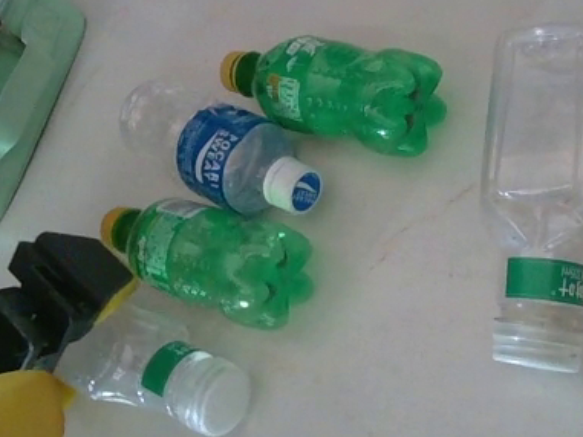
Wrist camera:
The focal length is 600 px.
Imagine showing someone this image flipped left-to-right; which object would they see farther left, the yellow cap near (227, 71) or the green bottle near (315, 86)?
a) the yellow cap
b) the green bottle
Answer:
b
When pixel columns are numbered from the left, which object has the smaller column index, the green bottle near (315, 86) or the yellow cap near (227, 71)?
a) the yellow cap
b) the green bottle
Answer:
a
